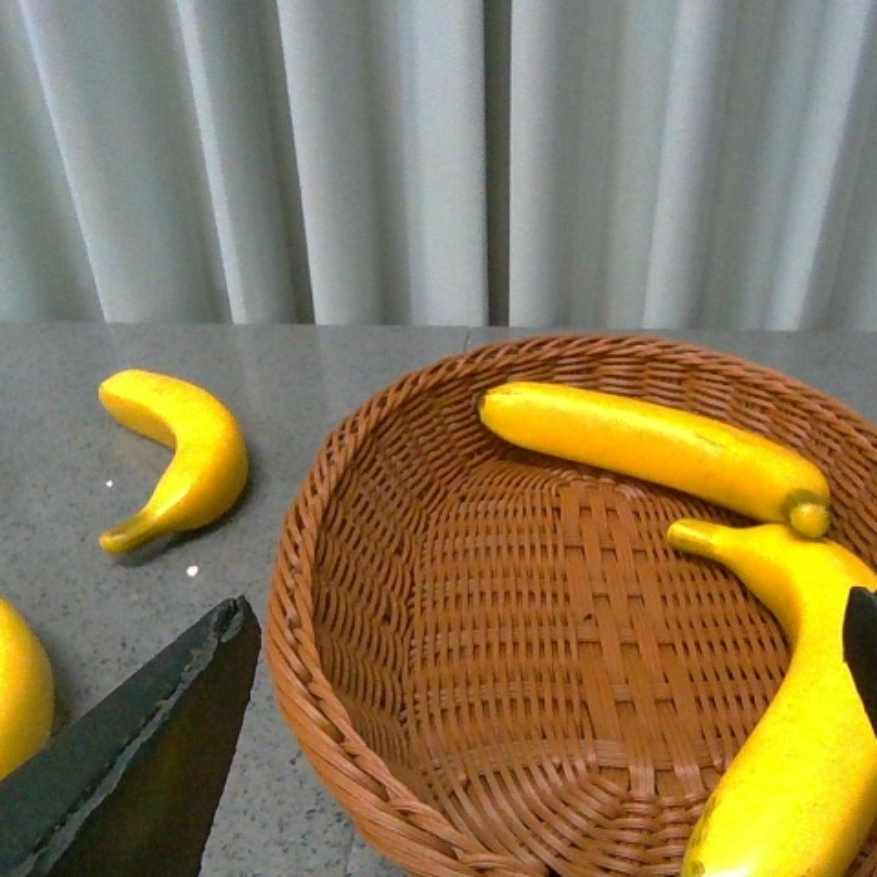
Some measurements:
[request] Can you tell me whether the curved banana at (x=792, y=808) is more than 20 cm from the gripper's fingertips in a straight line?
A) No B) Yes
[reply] A
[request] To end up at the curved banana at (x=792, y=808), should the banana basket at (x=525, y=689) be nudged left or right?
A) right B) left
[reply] A
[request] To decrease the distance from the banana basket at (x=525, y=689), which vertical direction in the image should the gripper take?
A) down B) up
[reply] A
